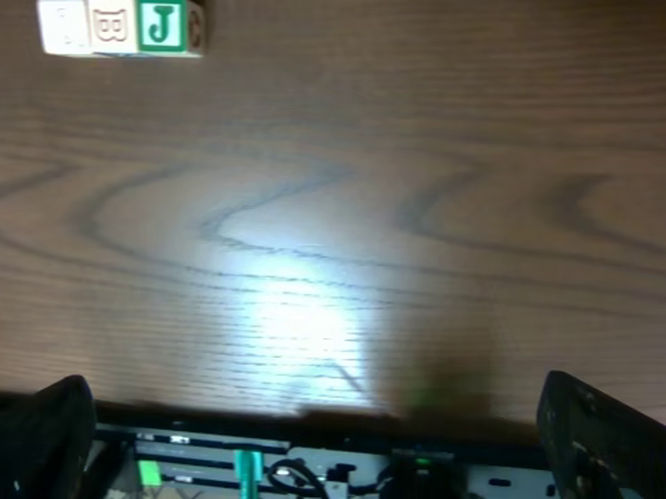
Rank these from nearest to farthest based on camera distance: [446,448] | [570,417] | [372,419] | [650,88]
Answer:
1. [570,417]
2. [650,88]
3. [446,448]
4. [372,419]

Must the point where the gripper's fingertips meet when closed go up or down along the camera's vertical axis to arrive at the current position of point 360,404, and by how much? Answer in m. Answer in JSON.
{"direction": "down", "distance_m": 0.085}

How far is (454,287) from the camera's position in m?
0.314

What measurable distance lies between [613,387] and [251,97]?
0.320 metres

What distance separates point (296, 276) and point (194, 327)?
9.2 cm

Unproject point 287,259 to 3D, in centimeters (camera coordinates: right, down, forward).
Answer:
(-3.2, 0.7, 31.7)

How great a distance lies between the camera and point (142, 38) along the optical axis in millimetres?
250

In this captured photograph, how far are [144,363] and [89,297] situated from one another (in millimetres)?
69

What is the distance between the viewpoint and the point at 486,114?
10.97 inches

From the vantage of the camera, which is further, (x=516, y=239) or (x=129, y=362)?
(x=129, y=362)

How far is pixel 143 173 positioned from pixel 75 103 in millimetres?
65

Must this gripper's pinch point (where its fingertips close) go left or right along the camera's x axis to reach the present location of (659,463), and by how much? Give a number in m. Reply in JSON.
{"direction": "right", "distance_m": 0.051}

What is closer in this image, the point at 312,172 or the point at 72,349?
the point at 312,172

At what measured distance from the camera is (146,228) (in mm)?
318

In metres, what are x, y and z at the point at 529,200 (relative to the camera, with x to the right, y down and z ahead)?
(0.124, -0.031, 0.293)

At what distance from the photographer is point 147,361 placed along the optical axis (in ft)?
1.160

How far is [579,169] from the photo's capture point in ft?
0.934

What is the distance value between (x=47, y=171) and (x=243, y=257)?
15.5 cm

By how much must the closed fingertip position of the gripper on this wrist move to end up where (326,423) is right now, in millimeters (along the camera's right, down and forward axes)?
(1, 104, 263)

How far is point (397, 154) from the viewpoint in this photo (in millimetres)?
290

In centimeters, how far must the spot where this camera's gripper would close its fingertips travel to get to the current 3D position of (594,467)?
5.2

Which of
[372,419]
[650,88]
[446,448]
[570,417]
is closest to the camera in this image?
[570,417]

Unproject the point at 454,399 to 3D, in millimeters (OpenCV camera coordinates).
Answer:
(90, 112, 341)

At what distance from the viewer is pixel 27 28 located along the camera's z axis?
28.2cm

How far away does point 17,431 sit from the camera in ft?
0.235

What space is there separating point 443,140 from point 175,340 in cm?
24.5

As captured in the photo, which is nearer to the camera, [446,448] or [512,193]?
[512,193]
